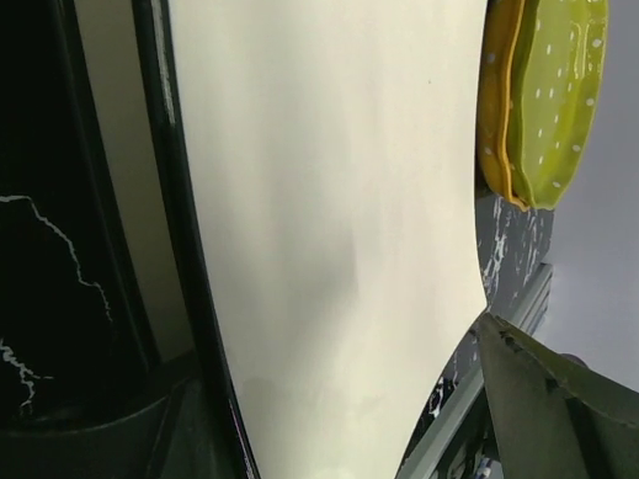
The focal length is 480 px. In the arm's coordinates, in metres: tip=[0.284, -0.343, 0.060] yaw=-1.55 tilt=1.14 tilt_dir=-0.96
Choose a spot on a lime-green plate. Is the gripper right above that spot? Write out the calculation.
Lime-green plate: pixel (560, 51)
Spot straight below the gripper: (331, 315)
Offset right in the picture ≈ 0.307 m
Offset up in the picture ≈ 0.106 m
Picture right, in the arm's axes = (cos(yaw), sin(yaw)) = (cos(-1.55), sin(-1.55)) = (0.021, -1.000)
Picture up, in the arm's axes = (-sin(yaw), cos(yaw)) = (1.000, 0.021)
Move = offset right × picture right + offset up × picture up = 0.307 × (0.021, -1.000) + 0.106 × (1.000, 0.021) = (0.112, -0.305) m
Goal = tip + move = (0.284, -0.343) + (0.112, -0.305) = (0.396, -0.648) m
Distance to move = √(0.112² + (-0.305)²) = 0.325 m
Lined up (within 0.02 m)? 0.325 ≥ 0.02, so no
